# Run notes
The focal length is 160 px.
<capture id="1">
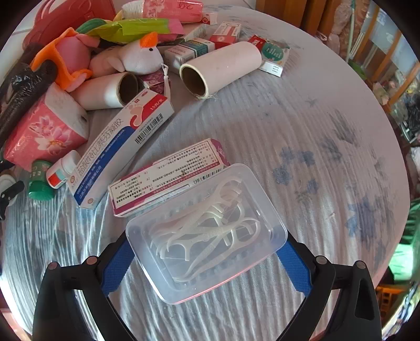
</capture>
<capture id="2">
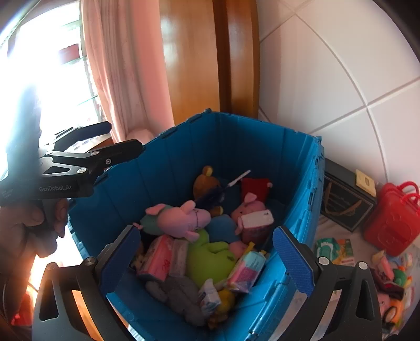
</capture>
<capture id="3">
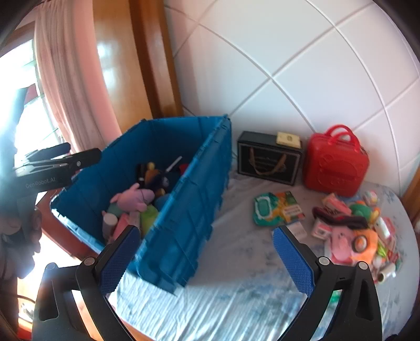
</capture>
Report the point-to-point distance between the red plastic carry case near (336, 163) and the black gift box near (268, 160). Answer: 29.5 centimeters.
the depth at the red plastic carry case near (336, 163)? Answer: 47.8 centimeters.
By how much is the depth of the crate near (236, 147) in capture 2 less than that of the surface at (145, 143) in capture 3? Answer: 11.3 centimeters.
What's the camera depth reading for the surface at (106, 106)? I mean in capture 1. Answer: 15.5 centimeters.
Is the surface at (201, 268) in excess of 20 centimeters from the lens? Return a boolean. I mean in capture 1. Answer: False
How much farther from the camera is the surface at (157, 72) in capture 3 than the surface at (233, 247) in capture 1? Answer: 50.5 centimeters.
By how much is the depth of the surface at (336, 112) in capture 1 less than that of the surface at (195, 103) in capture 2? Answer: 48.3 centimeters.
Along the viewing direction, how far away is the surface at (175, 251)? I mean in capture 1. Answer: 9.0 centimeters.
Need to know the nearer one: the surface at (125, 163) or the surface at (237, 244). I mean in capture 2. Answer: The surface at (125, 163).
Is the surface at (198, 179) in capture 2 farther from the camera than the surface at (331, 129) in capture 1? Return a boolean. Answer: True
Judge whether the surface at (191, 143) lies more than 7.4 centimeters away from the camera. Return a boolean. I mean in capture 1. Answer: True
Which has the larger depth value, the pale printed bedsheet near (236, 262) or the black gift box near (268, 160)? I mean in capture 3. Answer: The black gift box.
